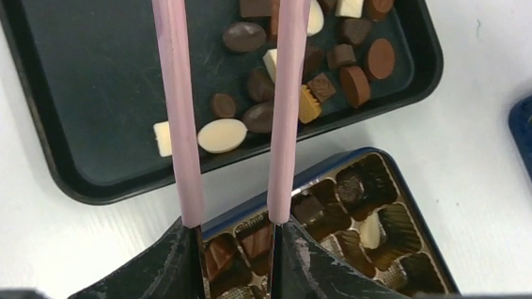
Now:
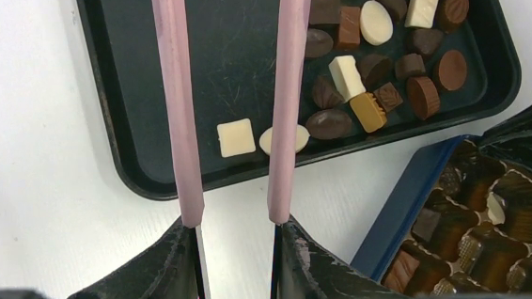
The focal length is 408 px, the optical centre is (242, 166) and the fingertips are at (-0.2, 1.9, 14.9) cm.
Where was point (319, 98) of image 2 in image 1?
[254, 91]
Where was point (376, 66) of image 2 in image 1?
[308, 57]
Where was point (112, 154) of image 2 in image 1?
[45, 160]
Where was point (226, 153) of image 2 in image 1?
[165, 153]
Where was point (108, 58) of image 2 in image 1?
[34, 60]
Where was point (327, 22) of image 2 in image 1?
[259, 14]
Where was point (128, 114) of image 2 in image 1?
[61, 118]
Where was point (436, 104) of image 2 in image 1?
[367, 93]
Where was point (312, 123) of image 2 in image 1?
[249, 117]
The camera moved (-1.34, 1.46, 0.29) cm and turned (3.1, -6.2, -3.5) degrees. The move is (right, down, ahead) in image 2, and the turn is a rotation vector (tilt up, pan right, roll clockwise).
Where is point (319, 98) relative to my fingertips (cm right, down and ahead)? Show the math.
Same point in image 1: (254, 91)
Lens distortion: small
With the camera's turn undone = (254, 91) rotated by (-3.1, 6.2, 3.5) degrees = (302, 115)
Parallax in x = 302 - 319 = -17 px
Pixels from centre = 302 - 242 = 60 px
Depth = (focal length · move right - pixels from centre · move ahead) / parallax = (408 · (-1.34) - 60 · 0.29) / (-17) = (-546.72 - 17.4) / (-17) = -564.12 / (-17) = 33.2 cm
Right of the camera = (x - centre x) · depth / focal length = (319 - 242) · 33.2 / 408 = 6.3 cm
Down from the camera = (y - centre y) · depth / focal length = (98 - 166) · 33.2 / 408 = -5.5 cm
From the fingertips = (right, down, depth) - fingertips = (6.3, -5.5, 33.2) - (-0.2, 1.9, 14.9) = (6.5, -7.4, 18.3) cm
Would the fingertips close on that exact spot? no
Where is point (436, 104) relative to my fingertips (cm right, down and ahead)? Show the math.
Same point in image 1: (367, 93)
Lens distortion: small
With the camera's turn undone = (367, 93) rotated by (-3.1, 6.2, 3.5) degrees = (420, 122)
Parallax in y = 122 - 104 = 18 px
Pixels from centre = 122 - 166 = -44 px
Depth = (focal length · move down - pixels from centre · move ahead) / parallax = (408 · 1.46 - (-44) · 0.29) / 18 = (595.68 - (-12.76)) / 18 = 608.44 / 18 = 33.8 cm
Right of the camera = (x - centre x) · depth / focal length = (436 - 242) · 33.8 / 408 = 16.1 cm
Down from the camera = (y - centre y) · depth / focal length = (104 - 166) · 33.8 / 408 = -5.1 cm
From the fingertips = (right, down, depth) - fingertips = (16.1, -5.1, 33.8) - (-0.2, 1.9, 14.9) = (16.3, -7.0, 18.9) cm
Would the fingertips close on that exact spot? no
